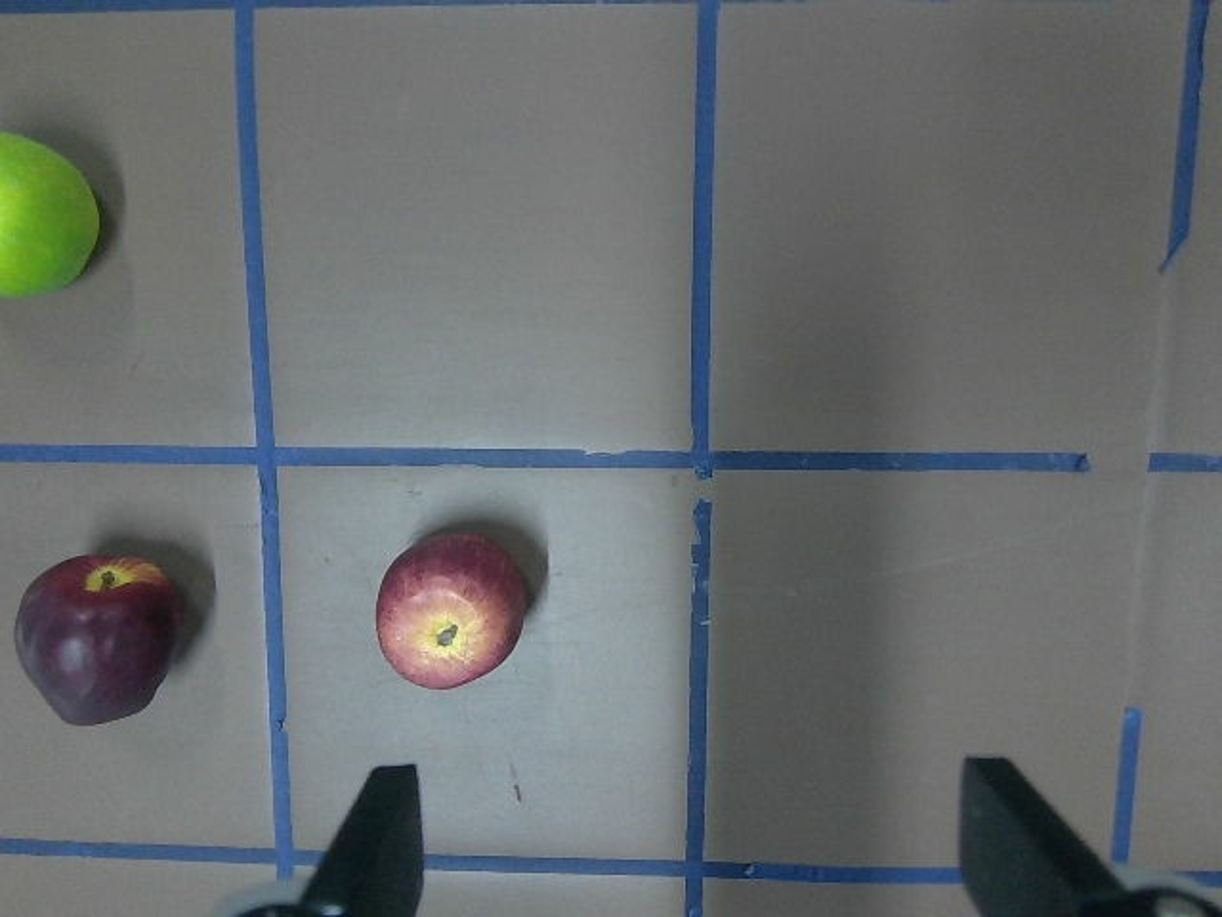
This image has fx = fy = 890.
Give me the width of the red apple at x=453, y=608, please.
(A) 5.9 in
(B) 12.7 in
(C) 2.8 in
C
What distance separates the green apple at x=35, y=214 from the camera?
(A) 9.1 in
(B) 16.1 in
B
What is the distance between the camera and the maroon apple at x=96, y=637?
(A) 16.7 in
(B) 10.9 in
A
